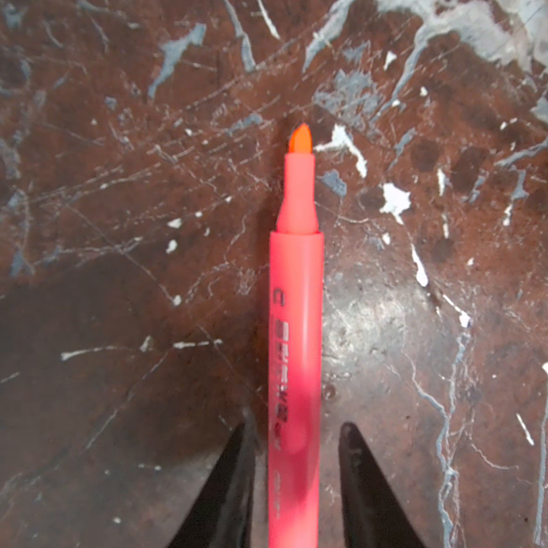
For the fingertips to be even with the pink-red pen, the arm must advance 0.01 m.
